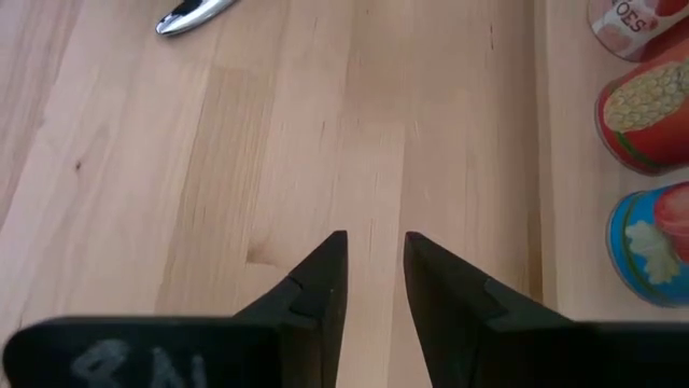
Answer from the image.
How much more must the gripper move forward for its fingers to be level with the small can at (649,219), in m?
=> around 0.067 m
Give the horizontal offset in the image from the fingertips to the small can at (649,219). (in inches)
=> right by 5.8 in
